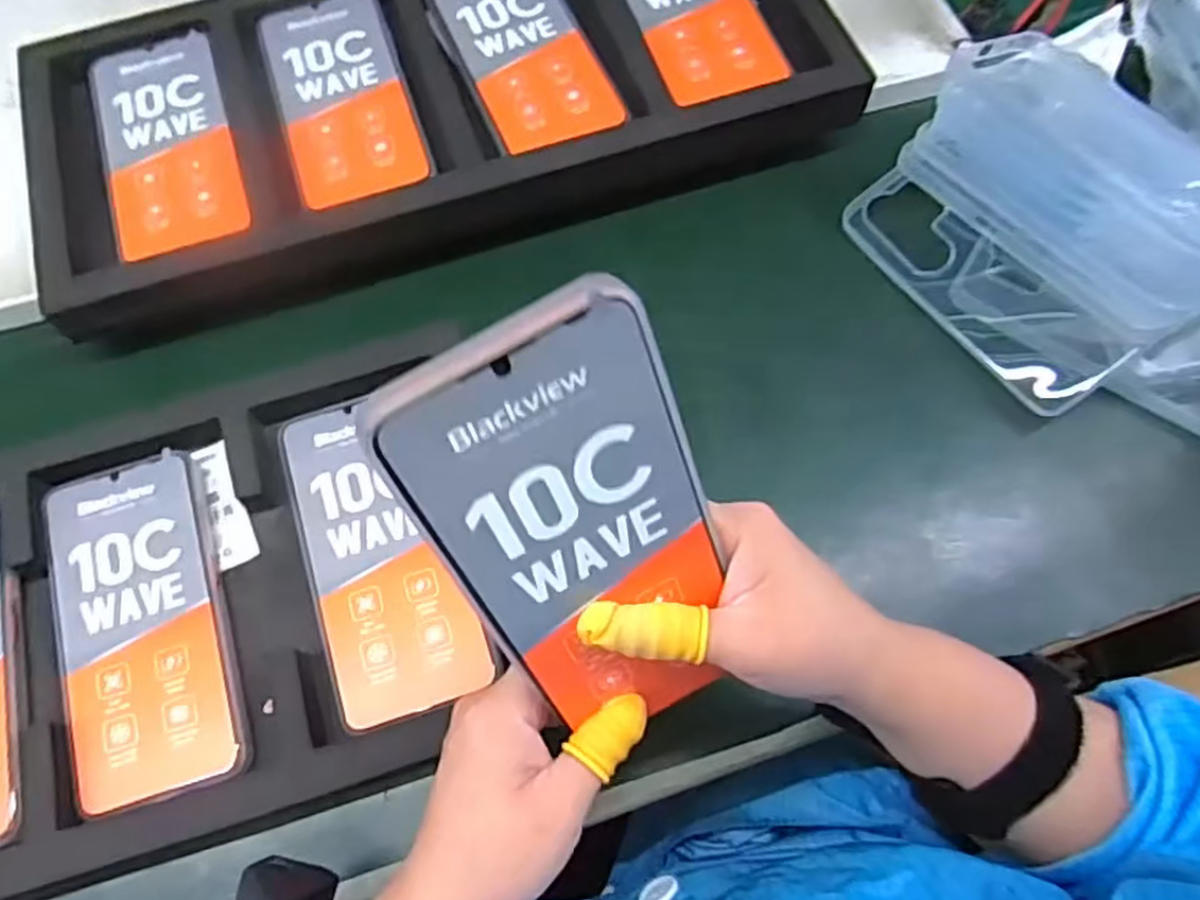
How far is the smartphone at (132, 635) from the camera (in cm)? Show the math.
Opposite edges: (110, 468), (166, 797)
Actual size across the view ≈ 16.4 cm
Apparent size = √((166 - 110)² + (797 - 468)²) = 334 px
Focal length ≈ 760 px
Depth = focal length · actual size / apparent size = 760 · 16.4 / 334 = 37.3 cm
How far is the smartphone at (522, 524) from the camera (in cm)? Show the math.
Opposite edges: (480, 331), (685, 700)
Actual size across the view ≈ 13.3 cm
Apparent size = √((685 - 480)² + (700 - 331)²) = 422 px
Depth = focal length · actual size / apparent size = 760 · 13.3 / 422 = 24.0 cm
